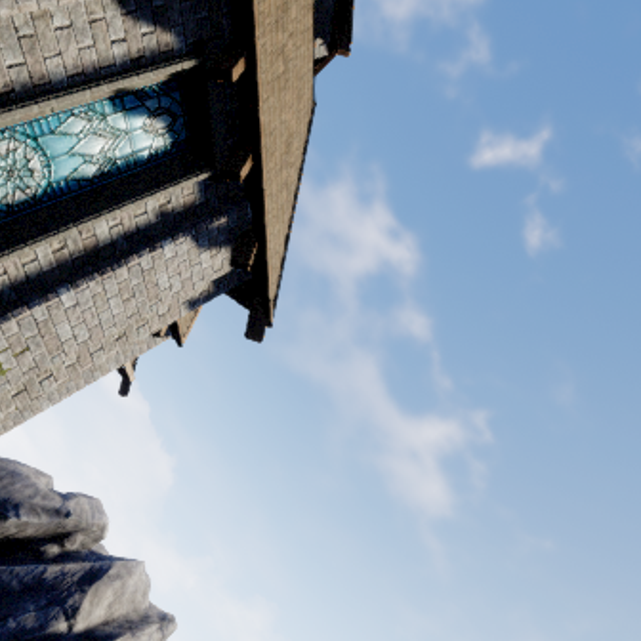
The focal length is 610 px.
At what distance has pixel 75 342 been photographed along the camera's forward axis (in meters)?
8.16

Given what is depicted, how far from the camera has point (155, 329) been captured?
30.8ft

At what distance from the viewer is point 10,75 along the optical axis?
6.49m

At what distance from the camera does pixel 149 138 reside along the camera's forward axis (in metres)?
8.12

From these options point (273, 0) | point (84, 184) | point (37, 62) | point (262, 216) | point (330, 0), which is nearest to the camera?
point (37, 62)

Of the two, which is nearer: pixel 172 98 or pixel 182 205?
pixel 172 98

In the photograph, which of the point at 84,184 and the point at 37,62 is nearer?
the point at 37,62

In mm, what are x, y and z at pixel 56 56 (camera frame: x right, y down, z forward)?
(-2611, -2574, 6720)

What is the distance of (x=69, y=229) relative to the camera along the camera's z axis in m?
7.52

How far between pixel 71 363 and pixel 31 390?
602mm

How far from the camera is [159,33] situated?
7.42 metres

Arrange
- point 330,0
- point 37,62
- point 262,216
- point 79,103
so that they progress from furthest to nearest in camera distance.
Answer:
point 330,0 → point 262,216 → point 79,103 → point 37,62

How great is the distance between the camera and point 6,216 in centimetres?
723

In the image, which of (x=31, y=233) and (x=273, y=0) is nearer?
(x=31, y=233)

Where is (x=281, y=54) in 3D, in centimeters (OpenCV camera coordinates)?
(-50, -363, 915)

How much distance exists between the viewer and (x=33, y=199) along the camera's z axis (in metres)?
7.37

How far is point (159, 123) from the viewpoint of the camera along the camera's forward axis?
813 centimetres

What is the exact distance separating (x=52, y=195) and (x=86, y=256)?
2.68 feet

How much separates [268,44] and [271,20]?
1.15ft

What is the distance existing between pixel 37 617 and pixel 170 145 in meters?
6.35

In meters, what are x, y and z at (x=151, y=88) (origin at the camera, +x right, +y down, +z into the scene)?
(-1.97, -2.68, 7.85)

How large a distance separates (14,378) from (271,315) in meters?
4.10

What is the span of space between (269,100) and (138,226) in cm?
249
